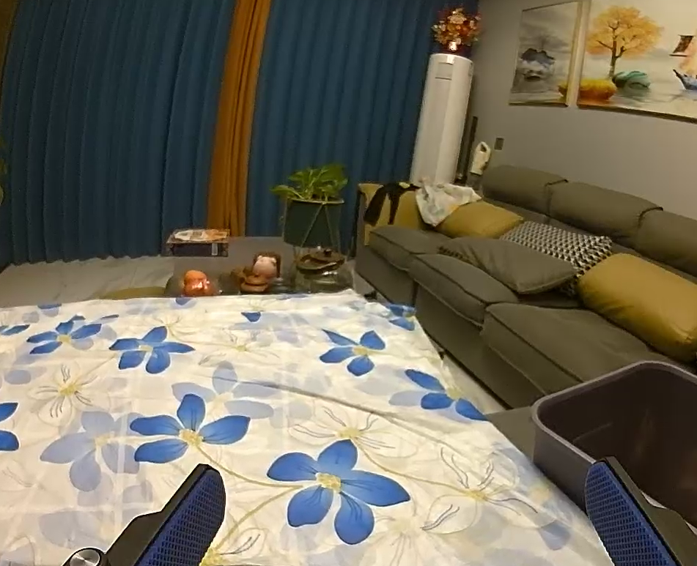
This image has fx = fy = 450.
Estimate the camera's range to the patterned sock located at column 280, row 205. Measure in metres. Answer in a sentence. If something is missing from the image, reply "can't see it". can't see it
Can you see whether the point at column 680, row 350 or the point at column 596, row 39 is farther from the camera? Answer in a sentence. The point at column 596, row 39 is deeper.
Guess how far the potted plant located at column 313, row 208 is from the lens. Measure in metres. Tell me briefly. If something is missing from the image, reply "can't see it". About 1.37 m.
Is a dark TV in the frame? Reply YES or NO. NO
